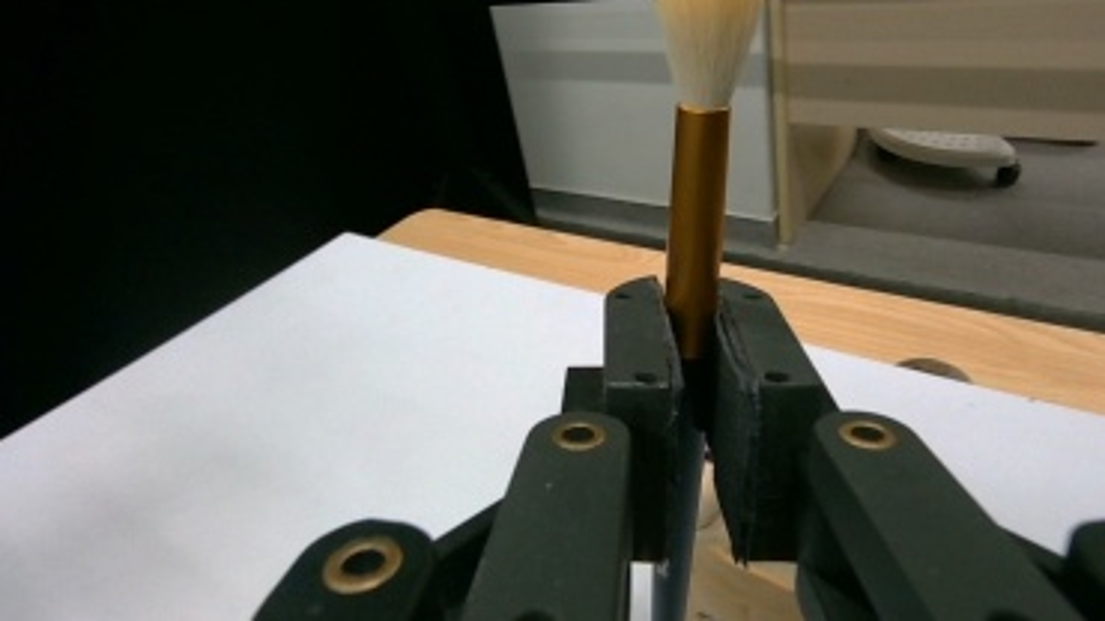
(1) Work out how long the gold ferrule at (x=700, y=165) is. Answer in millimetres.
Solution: approximately 37 millimetres
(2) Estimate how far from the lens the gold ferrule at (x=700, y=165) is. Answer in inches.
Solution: approximately 3.5 inches
